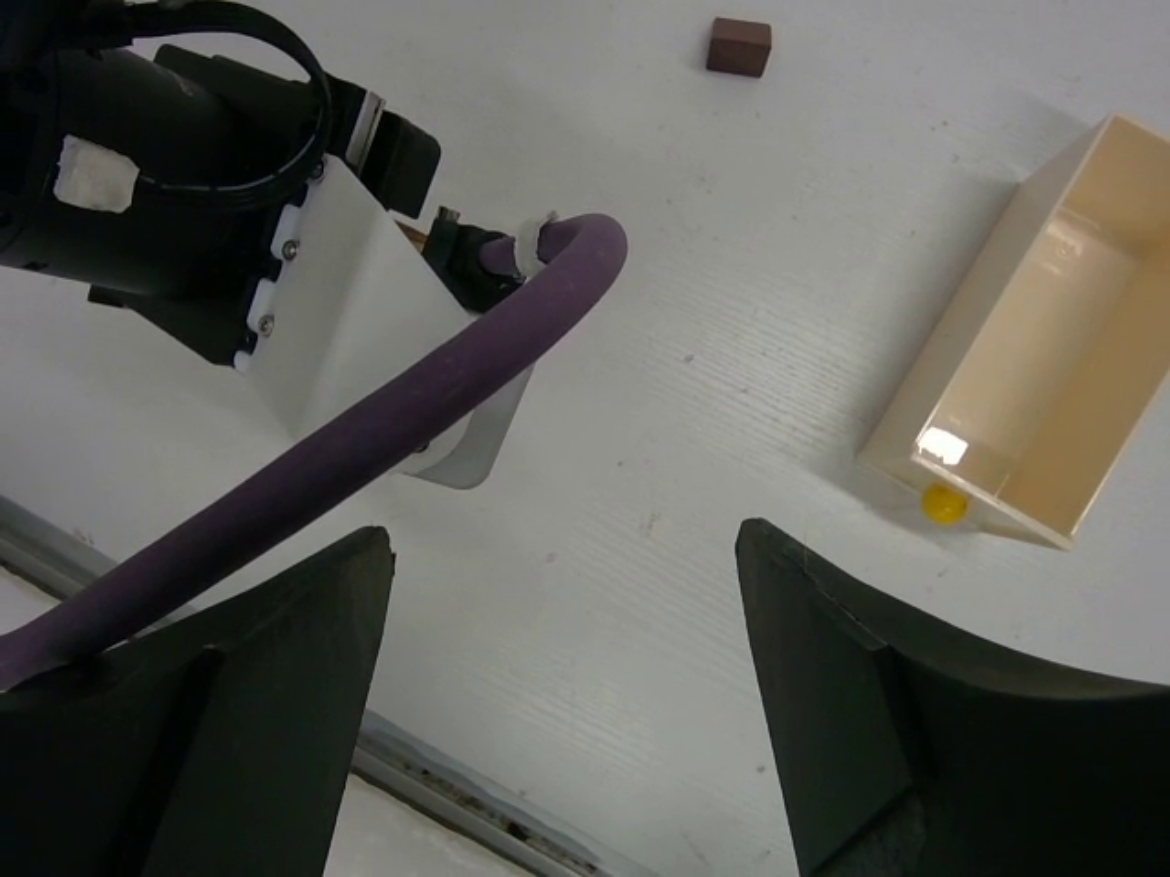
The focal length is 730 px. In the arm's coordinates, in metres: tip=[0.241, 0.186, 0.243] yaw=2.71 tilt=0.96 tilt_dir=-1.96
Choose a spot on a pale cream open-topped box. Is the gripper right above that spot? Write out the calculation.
Pale cream open-topped box: at (1024, 329)
Where the gripper would land: (606, 519)
Offset right in the image ≈ 0.209 m
Offset up in the image ≈ 0.092 m
Image right, in the arm's axes = (cos(yaw), sin(yaw)) = (cos(2.71), sin(2.71)) = (-0.908, 0.418)
Image up, in the arm's axes = (-sin(yaw), cos(yaw)) = (-0.418, -0.908)
Move = offset right · image right + offset up · image up = 0.209 · (-0.908, 0.418) + 0.092 · (-0.418, -0.908) = (-0.228, 0.004) m
Goal = tip + move = (0.241, 0.186) + (-0.228, 0.004) = (0.013, 0.190) m
Length of the move = √((-0.228)² + 0.004²) = 0.228 m
Lined up (within 0.02 m)? 0.228 ≥ 0.02, so no
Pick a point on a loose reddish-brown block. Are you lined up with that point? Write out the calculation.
Loose reddish-brown block: at (741, 41)
Where the gripper would land: (606, 519)
Offset right in the image ≈ 0.070 m
Offset up in the image ≈ 0.230 m
Image right, in the arm's axes = (cos(yaw), sin(yaw)) = (cos(2.71), sin(2.71)) = (-0.908, 0.418)
Image up, in the arm's axes = (-sin(yaw), cos(yaw)) = (-0.418, -0.908)
Move = offset right · image right + offset up · image up = 0.070 · (-0.908, 0.418) + 0.230 · (-0.418, -0.908) = (-0.160, -0.180) m
Goal = tip + move = (0.241, 0.186) + (-0.160, -0.180) = (0.081, 0.006) m
Length of the move = √((-0.160)² + (-0.180)²) = 0.241 m
Lined up (within 0.02 m)? 0.241 ≥ 0.02, so no
